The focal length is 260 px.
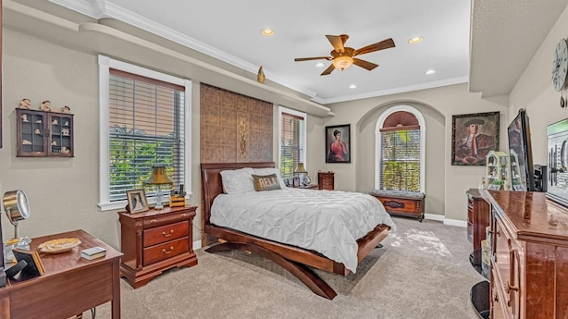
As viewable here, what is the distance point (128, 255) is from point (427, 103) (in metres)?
5.73

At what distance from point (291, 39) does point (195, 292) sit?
3.14m

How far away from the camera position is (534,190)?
2334 millimetres

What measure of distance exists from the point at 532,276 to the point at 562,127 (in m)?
1.20

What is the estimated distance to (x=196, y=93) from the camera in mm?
3785

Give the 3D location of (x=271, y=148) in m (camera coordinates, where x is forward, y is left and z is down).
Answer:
(5.20, 0.25, -0.22)

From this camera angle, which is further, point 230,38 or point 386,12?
point 230,38

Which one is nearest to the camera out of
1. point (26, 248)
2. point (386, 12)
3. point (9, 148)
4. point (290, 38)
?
point (26, 248)

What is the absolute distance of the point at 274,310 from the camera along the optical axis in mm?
2282

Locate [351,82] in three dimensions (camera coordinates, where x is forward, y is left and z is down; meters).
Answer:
(5.34, -1.36, -1.56)

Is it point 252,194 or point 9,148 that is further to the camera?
point 252,194

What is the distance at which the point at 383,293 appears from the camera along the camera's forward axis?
2565 millimetres

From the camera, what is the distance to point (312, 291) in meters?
2.59

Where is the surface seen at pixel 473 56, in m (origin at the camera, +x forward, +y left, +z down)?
(2.79, -2.00, -1.09)

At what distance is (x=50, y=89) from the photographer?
8.18 ft

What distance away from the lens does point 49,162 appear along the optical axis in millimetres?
2498

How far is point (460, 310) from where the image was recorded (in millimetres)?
2288

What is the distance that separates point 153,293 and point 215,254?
107 cm

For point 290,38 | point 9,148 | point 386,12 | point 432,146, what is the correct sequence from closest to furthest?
point 9,148 → point 386,12 → point 290,38 → point 432,146

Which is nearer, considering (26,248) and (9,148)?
(26,248)

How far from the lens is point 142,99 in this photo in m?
3.24

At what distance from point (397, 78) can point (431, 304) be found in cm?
398

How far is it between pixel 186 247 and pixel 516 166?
3.78 meters
